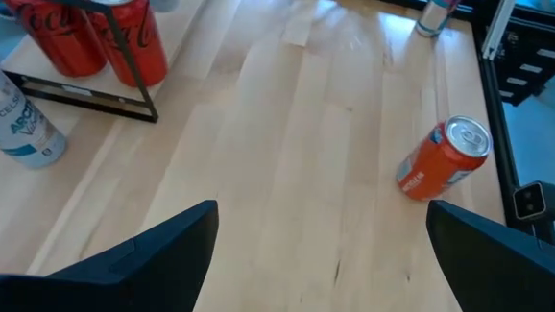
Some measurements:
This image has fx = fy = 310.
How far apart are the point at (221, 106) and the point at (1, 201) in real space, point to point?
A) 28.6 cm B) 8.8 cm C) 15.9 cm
A)
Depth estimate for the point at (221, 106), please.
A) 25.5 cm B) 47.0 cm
B)
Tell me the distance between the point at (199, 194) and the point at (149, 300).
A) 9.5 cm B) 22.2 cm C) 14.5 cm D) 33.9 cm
D)
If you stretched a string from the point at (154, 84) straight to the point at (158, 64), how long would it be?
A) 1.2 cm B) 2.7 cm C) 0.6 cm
B)
